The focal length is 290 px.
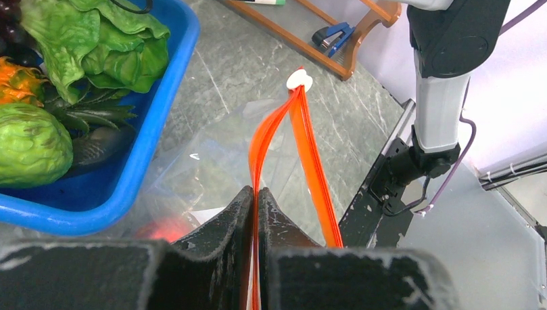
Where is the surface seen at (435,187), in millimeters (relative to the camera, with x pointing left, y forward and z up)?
(-374, 675, -74)

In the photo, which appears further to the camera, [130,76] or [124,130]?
[124,130]

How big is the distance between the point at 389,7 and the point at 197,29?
1.474 feet

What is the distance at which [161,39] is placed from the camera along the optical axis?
0.325 metres

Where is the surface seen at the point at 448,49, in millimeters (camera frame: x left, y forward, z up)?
(-179, 301, 109)

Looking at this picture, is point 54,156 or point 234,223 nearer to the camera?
point 234,223

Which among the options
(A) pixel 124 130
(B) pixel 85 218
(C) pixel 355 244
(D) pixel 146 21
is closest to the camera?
(B) pixel 85 218

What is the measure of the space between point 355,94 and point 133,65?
0.519 m

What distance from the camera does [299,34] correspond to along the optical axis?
26.54 inches

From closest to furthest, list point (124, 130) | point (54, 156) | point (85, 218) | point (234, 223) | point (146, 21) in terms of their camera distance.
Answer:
point (234, 223) < point (85, 218) < point (54, 156) < point (146, 21) < point (124, 130)

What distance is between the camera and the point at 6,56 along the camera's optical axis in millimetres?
281

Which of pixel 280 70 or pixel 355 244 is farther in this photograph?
pixel 280 70

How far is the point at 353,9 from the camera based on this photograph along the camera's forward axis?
72.9 cm

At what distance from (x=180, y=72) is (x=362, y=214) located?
38.9 centimetres

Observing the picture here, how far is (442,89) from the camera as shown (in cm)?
37.2

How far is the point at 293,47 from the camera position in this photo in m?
0.660

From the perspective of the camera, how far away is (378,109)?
71.0cm

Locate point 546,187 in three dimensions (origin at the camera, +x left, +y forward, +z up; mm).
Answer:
(-863, 929, -101)

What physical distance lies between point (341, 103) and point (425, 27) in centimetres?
34.6

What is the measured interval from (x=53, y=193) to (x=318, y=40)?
0.577 meters

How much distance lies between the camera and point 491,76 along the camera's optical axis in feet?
2.241

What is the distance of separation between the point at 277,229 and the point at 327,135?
507 millimetres

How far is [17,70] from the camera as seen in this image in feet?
0.887
